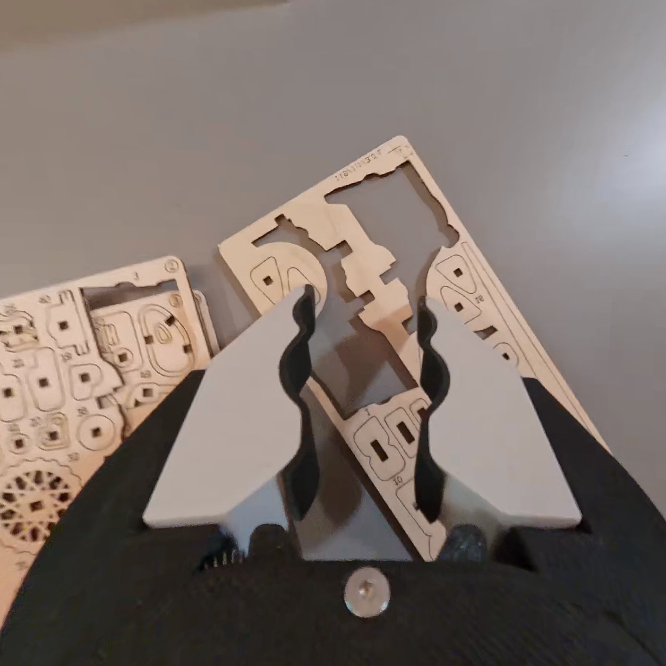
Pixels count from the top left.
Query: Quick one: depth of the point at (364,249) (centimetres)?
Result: about 15.7 cm
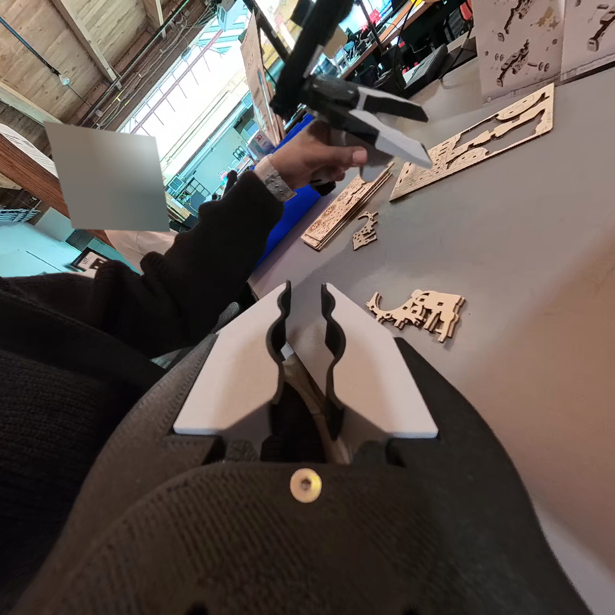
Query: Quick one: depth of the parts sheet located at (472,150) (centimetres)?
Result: about 29.4 cm
